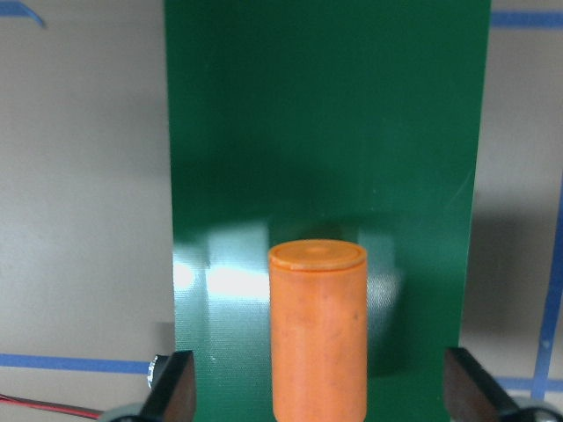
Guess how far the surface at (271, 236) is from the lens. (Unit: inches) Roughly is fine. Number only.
8

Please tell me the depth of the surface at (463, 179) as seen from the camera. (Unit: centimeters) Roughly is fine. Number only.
19

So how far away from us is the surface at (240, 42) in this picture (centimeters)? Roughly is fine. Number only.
19

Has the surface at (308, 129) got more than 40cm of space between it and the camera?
nope

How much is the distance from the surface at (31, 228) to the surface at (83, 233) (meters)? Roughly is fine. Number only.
0.04

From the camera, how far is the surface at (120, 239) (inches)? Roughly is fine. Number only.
11

